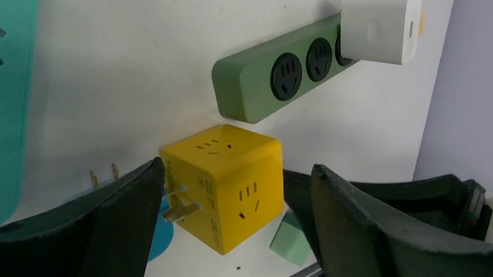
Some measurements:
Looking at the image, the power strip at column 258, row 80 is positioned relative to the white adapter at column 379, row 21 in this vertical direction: down.
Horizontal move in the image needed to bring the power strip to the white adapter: right.
